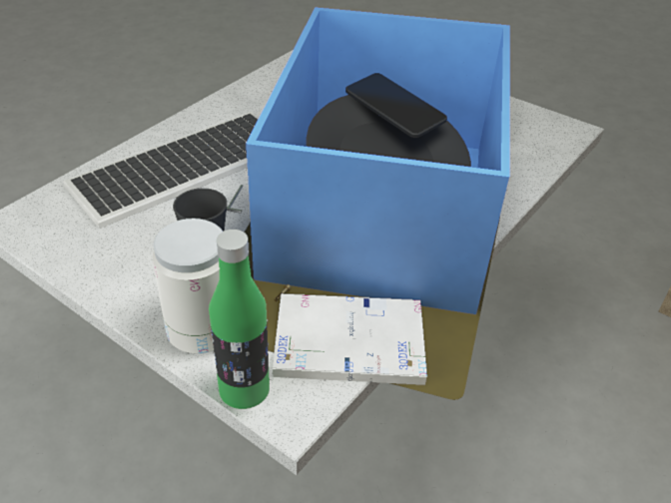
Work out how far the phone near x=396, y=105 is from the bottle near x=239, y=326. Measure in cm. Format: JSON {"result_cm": 49.2}
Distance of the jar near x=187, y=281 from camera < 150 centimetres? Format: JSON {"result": true}
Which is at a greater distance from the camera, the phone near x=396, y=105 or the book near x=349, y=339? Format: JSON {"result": "phone"}
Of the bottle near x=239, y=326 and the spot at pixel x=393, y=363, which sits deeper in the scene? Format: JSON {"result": "spot at pixel x=393, y=363"}
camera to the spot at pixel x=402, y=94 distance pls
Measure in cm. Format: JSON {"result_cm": 108.2}
